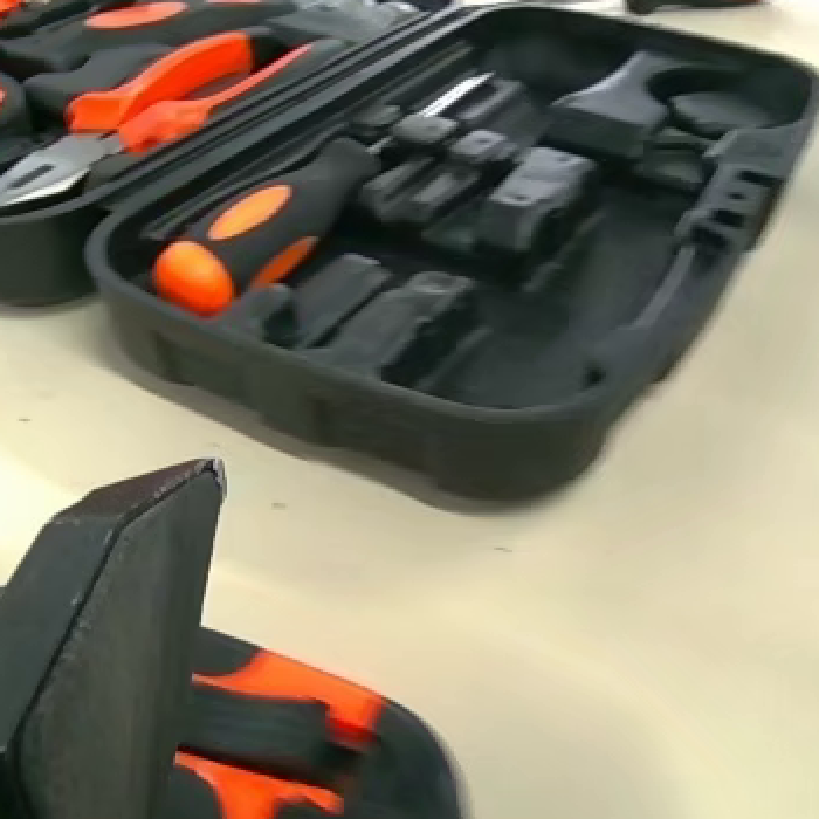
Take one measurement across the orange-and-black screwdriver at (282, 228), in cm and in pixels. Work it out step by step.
Actual size: about 2.3 cm
Endpoints: (257, 185), (301, 260)
Apparent size = sqrt((301 - 257)^2 + (260 - 185)^2) = 87 px
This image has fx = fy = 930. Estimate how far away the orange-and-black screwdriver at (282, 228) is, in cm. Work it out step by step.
Distance = focal length * actual size / apparent size = 930 * 2.3 / 87 = 24.6 cm
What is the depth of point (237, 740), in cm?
14.4
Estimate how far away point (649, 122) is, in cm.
29.6
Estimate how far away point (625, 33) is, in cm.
35.3
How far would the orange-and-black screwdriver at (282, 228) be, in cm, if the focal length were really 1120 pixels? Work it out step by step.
Distance = focal length * actual size / apparent size = 1120 * 2.3 / 87 = 29.6 cm
